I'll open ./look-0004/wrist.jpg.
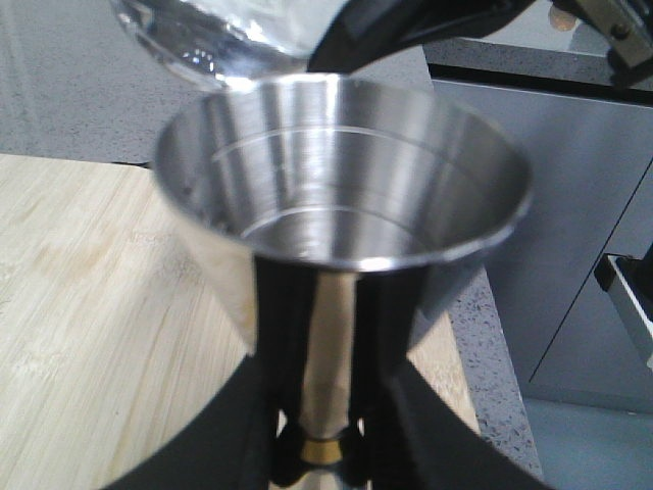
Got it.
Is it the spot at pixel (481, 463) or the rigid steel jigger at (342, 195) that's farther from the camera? The rigid steel jigger at (342, 195).
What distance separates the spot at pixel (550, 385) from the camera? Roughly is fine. 118 cm.
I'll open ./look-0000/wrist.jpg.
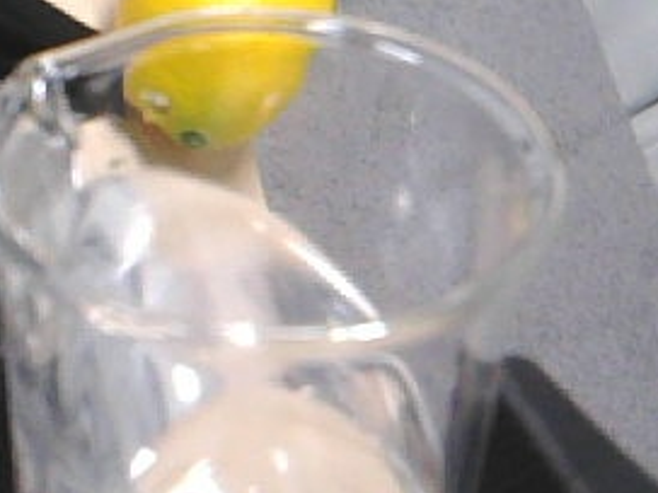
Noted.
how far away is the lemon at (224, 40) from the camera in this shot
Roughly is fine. 14 cm.
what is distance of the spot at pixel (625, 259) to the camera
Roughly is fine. 60 cm.
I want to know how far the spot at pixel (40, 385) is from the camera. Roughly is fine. 10 cm.
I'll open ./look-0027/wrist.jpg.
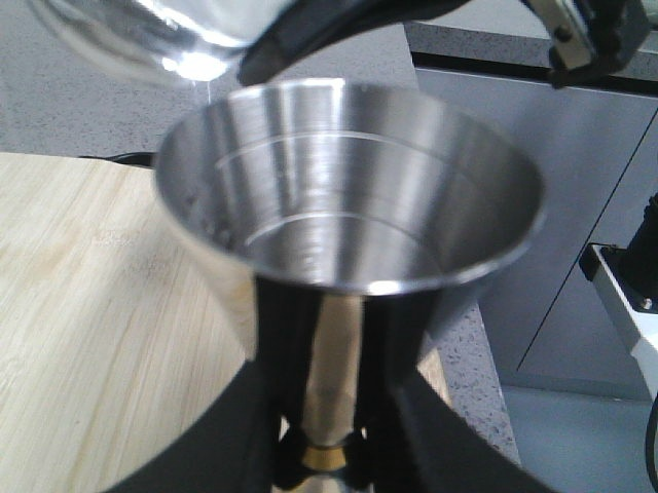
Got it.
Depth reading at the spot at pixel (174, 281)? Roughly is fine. 23 cm.
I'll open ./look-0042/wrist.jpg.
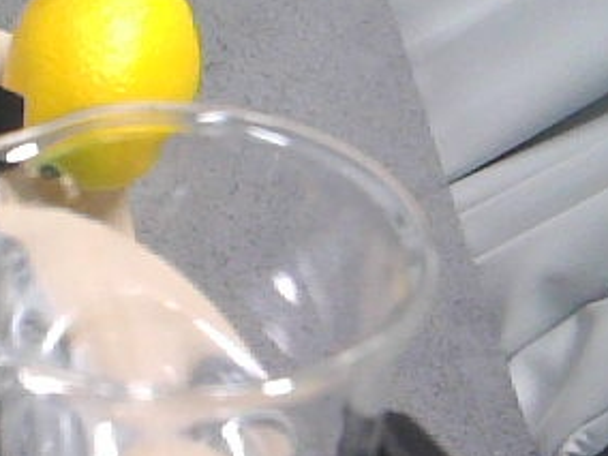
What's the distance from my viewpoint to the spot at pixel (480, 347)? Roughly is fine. 64 cm.
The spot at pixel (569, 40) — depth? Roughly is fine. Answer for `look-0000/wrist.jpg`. 67 cm.
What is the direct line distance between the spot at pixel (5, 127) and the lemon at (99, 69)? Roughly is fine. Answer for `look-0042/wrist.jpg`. 12 cm.
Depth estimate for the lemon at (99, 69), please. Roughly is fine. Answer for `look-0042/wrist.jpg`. 32 cm.
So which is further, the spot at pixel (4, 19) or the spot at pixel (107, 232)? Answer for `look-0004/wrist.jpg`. The spot at pixel (4, 19).
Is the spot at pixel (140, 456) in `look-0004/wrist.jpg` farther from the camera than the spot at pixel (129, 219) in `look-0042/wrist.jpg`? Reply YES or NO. YES.
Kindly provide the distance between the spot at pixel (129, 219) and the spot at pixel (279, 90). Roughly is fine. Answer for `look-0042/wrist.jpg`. 45 cm.
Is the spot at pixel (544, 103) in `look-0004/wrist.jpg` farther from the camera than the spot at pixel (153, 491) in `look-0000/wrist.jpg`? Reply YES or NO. YES.
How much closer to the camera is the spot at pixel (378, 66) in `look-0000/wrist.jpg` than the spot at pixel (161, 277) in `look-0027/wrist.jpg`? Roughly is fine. 12 cm.
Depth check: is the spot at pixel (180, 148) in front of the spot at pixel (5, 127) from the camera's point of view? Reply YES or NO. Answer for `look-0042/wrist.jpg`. YES.
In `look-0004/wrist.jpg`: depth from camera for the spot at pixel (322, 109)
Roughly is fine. 10 cm.
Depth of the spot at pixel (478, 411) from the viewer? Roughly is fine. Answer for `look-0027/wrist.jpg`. 22 cm.
